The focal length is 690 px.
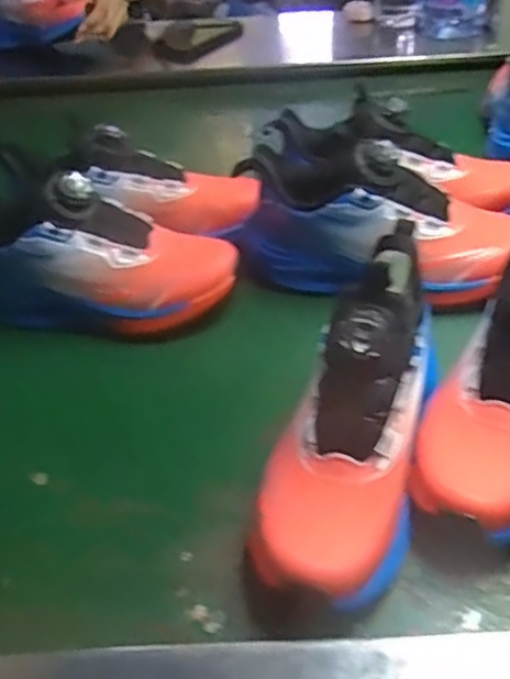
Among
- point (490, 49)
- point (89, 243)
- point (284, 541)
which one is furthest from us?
point (490, 49)

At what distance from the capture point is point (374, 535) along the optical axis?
0.37 metres

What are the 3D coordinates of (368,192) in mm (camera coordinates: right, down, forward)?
(90, -117, 539)

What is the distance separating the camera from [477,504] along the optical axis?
376 mm

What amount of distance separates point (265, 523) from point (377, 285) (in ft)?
0.48

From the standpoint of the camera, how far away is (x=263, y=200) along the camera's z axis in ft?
1.91

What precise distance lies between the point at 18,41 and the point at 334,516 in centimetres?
91.6

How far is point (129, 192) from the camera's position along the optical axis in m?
0.60

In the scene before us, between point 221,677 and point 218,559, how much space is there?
0.09m

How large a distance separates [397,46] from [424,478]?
34.48 inches

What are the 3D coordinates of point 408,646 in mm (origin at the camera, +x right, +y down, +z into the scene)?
(75, 149, 337)

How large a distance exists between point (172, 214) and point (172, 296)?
0.344 feet

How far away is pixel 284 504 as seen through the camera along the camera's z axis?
385 millimetres

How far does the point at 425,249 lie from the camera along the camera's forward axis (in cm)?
54.1

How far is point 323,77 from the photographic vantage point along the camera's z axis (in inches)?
38.01

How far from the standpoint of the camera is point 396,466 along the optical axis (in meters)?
0.39

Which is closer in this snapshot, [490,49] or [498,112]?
[498,112]

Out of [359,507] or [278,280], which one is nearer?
[359,507]

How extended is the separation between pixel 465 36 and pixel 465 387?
790 millimetres

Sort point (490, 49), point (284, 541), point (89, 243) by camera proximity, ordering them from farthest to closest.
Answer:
1. point (490, 49)
2. point (89, 243)
3. point (284, 541)

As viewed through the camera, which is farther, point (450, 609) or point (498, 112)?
point (498, 112)

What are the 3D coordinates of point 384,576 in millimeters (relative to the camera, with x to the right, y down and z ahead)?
(71, 130, 379)

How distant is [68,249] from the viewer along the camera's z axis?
0.55 metres
